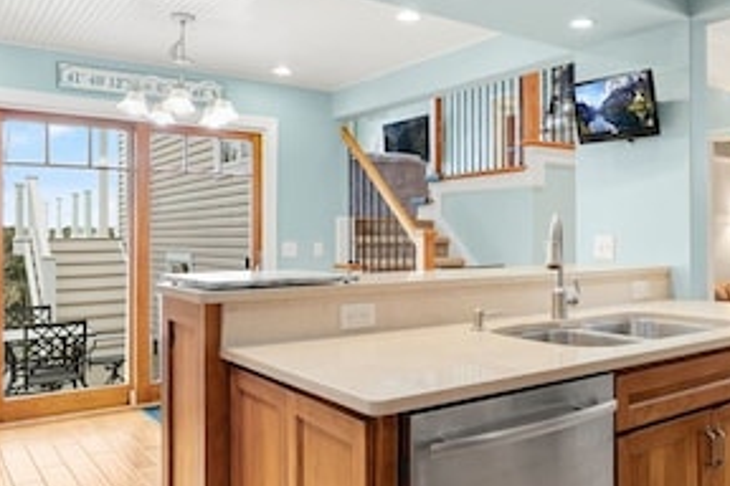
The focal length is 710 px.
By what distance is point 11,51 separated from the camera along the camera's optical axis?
518cm

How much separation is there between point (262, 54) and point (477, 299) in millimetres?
3130

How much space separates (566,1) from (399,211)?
2585 mm

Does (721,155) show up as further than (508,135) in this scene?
Yes

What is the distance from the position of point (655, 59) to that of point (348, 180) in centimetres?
342

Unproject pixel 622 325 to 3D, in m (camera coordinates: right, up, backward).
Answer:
(1.06, -0.34, -2.78)

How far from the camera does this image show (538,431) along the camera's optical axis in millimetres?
1683

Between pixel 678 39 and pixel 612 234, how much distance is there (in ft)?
3.52

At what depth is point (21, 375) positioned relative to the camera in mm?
5419

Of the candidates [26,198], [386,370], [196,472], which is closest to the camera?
[386,370]

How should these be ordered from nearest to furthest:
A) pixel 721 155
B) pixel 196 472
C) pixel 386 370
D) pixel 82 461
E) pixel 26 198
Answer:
pixel 386 370 < pixel 196 472 < pixel 82 461 < pixel 26 198 < pixel 721 155

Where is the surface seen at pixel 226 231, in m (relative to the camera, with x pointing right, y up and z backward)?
(-1.09, 0.10, -6.13)

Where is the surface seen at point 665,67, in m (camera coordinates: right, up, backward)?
(1.51, 0.88, -3.34)

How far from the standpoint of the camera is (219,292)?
7.14 feet

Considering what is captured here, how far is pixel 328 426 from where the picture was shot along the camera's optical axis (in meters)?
1.66

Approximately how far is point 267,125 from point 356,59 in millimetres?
1155

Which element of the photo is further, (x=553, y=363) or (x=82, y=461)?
(x=82, y=461)

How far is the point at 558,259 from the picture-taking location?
2.55 meters

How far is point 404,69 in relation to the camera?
17.8 ft

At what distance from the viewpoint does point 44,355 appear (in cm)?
549

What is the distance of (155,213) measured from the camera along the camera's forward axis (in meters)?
5.75

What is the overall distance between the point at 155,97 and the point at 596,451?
4635mm
